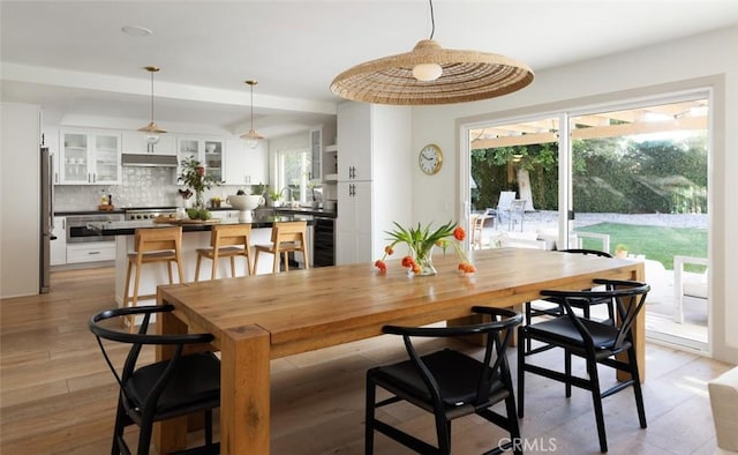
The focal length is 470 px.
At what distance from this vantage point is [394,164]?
6.03 meters

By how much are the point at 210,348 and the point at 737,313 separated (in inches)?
141

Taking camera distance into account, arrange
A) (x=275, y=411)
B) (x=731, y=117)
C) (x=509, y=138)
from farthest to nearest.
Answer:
(x=509, y=138) → (x=731, y=117) → (x=275, y=411)

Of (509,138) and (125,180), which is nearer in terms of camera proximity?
(509,138)

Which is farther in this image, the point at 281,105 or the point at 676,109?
the point at 281,105

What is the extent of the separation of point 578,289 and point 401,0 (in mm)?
2050

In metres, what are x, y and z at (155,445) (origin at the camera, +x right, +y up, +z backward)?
(-1.00, -1.02, -2.23)

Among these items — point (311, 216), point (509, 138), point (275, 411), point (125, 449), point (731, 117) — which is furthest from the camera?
point (311, 216)

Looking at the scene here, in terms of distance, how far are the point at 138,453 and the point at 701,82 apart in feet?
13.6

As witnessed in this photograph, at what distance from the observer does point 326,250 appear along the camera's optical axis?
689 cm

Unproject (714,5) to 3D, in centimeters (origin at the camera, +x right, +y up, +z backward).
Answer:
(217, 140, -299)

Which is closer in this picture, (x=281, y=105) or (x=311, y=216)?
(x=281, y=105)

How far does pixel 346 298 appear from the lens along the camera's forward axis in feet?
6.67

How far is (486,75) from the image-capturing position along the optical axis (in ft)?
7.26

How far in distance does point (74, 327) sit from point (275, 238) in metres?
1.91

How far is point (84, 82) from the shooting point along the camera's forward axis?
4719mm

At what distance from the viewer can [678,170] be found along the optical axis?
377 cm

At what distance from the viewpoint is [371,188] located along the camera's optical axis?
586 centimetres

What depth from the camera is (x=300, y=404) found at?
2.66 meters

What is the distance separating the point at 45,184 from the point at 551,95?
5.70 metres

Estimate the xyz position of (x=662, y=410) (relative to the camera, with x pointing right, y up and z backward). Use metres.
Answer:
(1.61, -1.00, -2.60)

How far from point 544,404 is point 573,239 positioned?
2.30m

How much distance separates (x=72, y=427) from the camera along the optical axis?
2.38 metres
